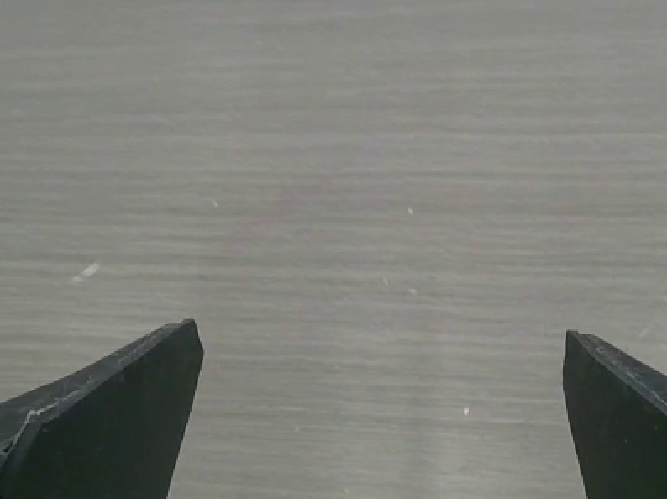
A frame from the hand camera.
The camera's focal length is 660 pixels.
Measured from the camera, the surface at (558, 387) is 40.9 centimeters away.
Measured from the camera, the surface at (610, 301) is 42.4 centimeters away.
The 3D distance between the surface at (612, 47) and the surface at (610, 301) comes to 21.5 centimeters.
